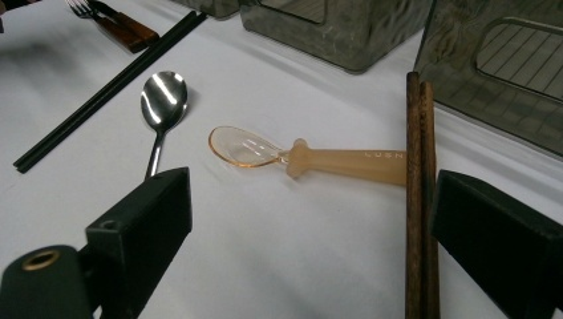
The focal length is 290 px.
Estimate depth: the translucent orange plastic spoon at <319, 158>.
It's about 16.7 cm away.
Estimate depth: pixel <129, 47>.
It's about 29.3 cm away.
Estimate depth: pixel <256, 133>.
It's about 19.8 cm away.
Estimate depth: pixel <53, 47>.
It's about 32.7 cm away.
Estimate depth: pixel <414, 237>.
It's about 12.2 cm away.
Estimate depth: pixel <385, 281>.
It's about 12.9 cm away.
